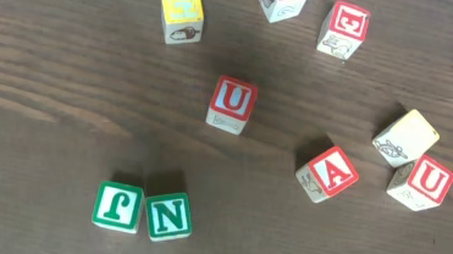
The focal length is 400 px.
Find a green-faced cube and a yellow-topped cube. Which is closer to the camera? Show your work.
Green-faced cube: at (119, 199), depth ≈ 27.3 cm
Yellow-topped cube: at (181, 9), depth ≈ 30.6 cm
Depths: 27.3 < 30.6
Closer to the camera: green-faced cube
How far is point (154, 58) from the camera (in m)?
0.33
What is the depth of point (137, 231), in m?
0.30
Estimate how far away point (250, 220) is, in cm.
30.9
